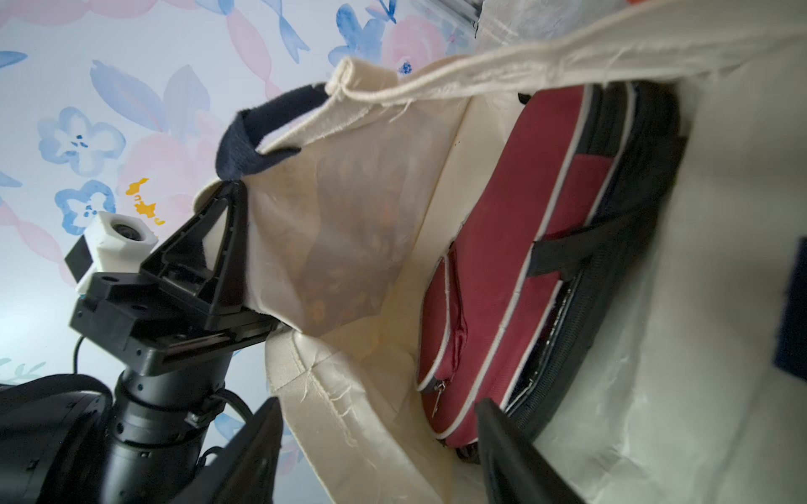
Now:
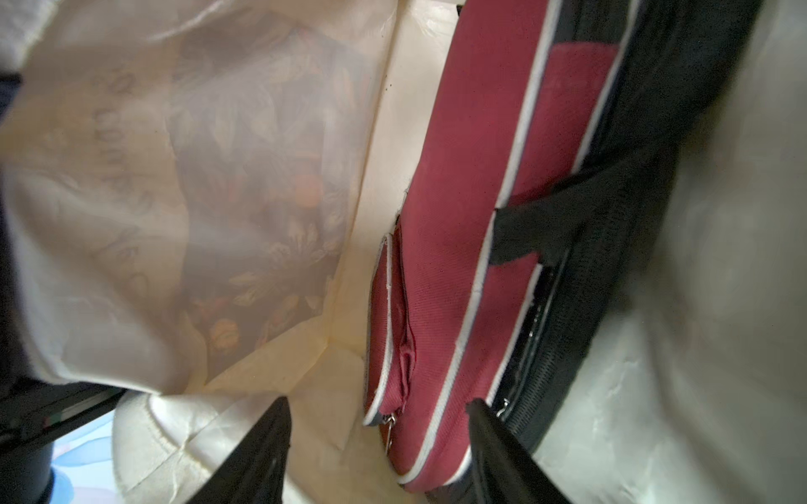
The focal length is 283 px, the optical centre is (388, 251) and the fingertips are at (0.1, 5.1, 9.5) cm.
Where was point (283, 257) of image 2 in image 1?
[364, 261]
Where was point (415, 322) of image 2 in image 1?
[468, 314]
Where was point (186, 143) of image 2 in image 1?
[324, 176]
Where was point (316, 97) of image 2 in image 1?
[406, 149]
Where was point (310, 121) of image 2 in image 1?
[399, 165]
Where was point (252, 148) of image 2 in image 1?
[359, 181]
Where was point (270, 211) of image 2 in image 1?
[362, 226]
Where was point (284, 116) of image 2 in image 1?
[383, 161]
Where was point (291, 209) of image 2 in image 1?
[375, 226]
